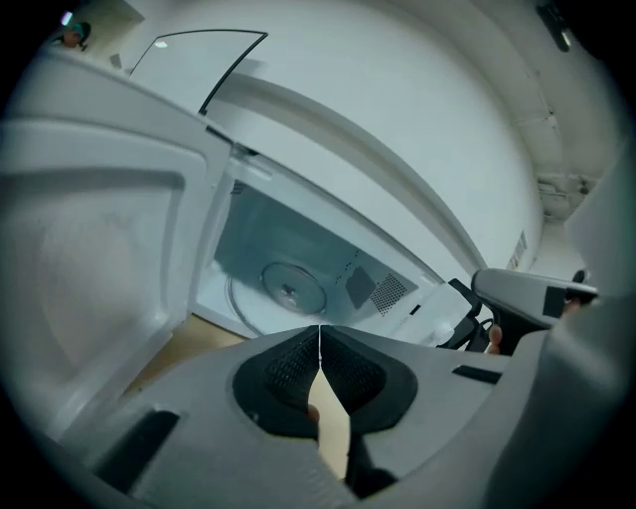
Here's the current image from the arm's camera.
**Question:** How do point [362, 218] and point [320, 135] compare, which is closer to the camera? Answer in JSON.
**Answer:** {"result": "point [320, 135]"}

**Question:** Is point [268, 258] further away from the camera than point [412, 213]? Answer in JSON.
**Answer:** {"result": true}

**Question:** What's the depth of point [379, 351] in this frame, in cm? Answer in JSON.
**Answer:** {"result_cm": 6.7}

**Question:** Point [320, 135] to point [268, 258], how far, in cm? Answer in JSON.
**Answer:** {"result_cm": 35.3}

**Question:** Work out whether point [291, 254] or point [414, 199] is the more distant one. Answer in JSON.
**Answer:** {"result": "point [291, 254]"}

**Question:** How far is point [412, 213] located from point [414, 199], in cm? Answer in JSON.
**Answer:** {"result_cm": 1.6}

